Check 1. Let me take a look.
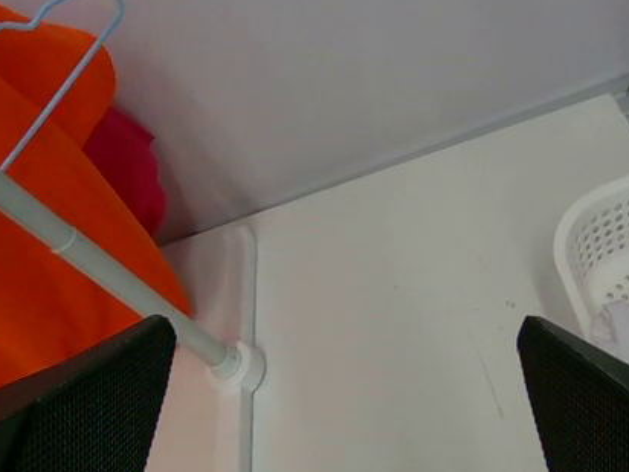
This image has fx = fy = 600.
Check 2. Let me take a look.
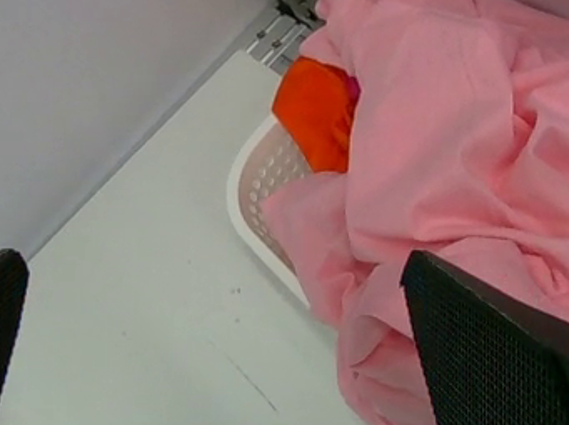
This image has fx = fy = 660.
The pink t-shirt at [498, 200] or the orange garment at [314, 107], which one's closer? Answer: pink t-shirt
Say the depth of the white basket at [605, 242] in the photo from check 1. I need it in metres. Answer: 0.511
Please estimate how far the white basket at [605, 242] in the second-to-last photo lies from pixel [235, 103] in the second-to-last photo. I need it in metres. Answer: 0.406
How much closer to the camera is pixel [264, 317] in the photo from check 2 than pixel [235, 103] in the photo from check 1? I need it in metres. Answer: 0.117
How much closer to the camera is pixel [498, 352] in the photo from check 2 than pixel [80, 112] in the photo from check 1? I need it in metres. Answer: 0.433
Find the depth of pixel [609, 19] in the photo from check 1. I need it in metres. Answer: 0.624
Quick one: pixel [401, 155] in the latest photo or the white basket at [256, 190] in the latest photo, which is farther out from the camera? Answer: white basket at [256, 190] in the latest photo
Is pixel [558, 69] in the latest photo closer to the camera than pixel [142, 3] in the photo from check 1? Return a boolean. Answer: True
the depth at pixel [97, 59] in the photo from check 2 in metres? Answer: 0.655
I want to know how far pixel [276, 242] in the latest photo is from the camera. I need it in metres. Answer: 0.483
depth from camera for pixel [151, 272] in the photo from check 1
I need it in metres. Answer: 0.611
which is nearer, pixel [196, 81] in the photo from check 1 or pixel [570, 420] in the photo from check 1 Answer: pixel [570, 420] in the photo from check 1
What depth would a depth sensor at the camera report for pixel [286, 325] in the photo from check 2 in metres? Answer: 0.538
